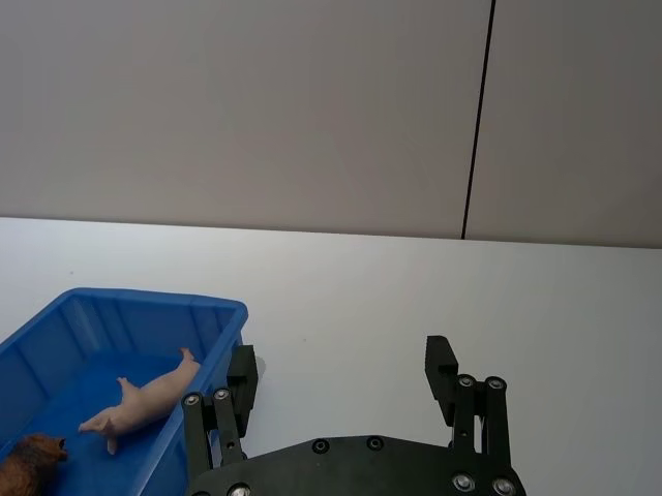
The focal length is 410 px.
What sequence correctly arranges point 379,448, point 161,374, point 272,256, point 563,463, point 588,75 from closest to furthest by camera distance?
1. point 379,448
2. point 563,463
3. point 161,374
4. point 588,75
5. point 272,256

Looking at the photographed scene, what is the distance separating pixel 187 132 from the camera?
0.55 metres

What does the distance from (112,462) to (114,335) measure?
0.12 meters

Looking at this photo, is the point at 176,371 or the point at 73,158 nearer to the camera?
the point at 176,371

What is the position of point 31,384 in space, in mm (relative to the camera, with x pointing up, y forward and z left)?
(-111, 328, 242)

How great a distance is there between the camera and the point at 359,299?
45.4 cm

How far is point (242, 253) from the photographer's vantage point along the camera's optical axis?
21.49 inches

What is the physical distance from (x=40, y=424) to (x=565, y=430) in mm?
415

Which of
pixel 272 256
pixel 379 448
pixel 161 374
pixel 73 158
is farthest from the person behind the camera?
pixel 73 158

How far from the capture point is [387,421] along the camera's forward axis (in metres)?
0.33

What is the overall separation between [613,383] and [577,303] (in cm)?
10.5

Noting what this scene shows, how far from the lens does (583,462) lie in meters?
0.29

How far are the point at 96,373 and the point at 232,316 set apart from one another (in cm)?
15.3

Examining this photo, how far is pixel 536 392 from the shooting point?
34.1 cm

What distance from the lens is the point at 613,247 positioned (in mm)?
506

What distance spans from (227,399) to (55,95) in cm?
59.7

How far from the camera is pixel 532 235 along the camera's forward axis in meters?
0.53

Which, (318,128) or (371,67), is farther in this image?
(318,128)

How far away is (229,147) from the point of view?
1.817 ft

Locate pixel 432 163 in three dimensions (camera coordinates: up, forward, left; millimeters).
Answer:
(106, 510, -130)

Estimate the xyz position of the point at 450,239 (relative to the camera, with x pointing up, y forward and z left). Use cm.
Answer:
(1.3, 54.7, -16.3)

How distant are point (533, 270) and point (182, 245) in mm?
458
